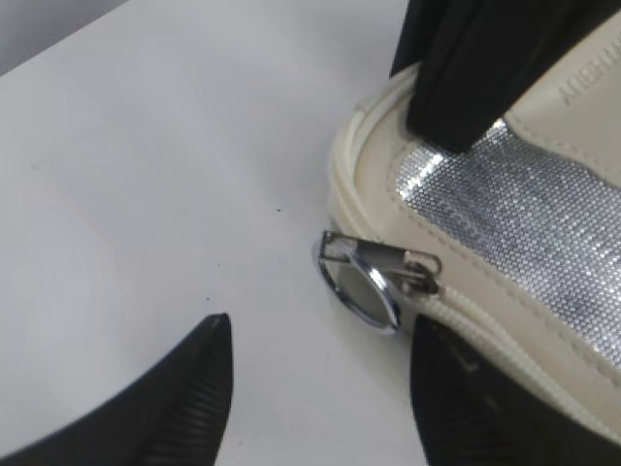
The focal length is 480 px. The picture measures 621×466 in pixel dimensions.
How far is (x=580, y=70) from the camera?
149 mm

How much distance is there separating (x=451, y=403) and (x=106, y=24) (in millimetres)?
343

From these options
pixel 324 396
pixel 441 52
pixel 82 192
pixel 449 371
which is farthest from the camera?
pixel 82 192

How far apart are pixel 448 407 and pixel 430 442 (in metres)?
0.02

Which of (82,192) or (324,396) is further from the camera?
(82,192)

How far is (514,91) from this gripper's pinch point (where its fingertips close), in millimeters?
87

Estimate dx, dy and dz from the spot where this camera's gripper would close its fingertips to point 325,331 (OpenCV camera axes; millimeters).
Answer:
(4, 17, 101)

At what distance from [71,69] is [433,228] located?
0.929 feet

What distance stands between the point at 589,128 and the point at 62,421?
232 mm

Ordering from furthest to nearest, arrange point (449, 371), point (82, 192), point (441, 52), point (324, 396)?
point (82, 192)
point (324, 396)
point (441, 52)
point (449, 371)

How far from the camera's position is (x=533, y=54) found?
0.12 metres

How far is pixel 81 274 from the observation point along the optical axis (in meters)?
0.24

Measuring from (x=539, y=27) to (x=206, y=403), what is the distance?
11.5cm

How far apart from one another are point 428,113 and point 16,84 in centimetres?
29.1

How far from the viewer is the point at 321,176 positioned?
0.26 metres

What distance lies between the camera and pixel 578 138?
0.466 feet

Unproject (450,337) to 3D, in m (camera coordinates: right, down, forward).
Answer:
(0.030, 0.025, 0.102)

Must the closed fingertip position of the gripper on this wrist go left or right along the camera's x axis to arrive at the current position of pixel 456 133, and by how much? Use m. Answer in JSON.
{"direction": "right", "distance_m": 0.039}

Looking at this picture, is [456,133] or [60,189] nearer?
[456,133]

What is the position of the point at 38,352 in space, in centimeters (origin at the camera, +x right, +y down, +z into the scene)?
(-12.6, 6.3, 22.4)

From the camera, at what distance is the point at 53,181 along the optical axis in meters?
0.27

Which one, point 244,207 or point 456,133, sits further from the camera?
point 244,207

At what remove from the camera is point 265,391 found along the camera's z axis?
209 millimetres

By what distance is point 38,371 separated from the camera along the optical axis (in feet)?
0.72

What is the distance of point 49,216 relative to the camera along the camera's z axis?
10.29 inches

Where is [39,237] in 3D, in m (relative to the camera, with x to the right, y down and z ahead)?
(-0.143, 0.011, 0.255)

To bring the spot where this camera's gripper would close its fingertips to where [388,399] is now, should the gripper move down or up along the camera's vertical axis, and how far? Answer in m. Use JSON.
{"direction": "down", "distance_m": 0.042}
